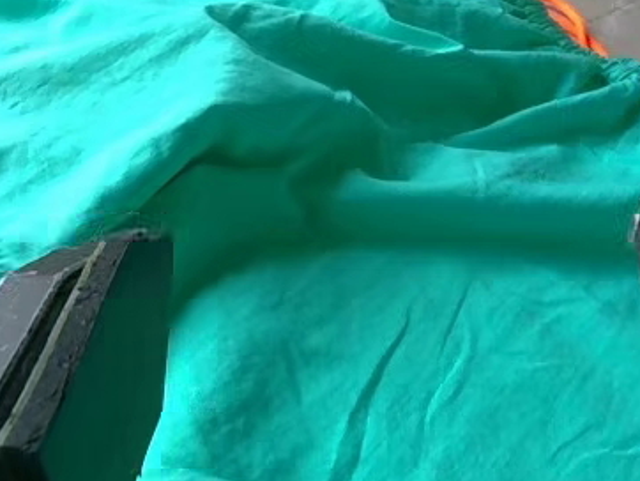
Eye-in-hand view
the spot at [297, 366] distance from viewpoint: 19.4 centimeters
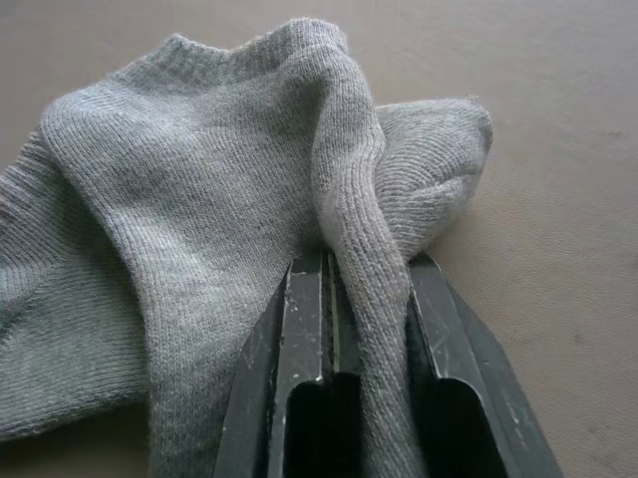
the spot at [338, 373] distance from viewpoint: 6.1 centimeters
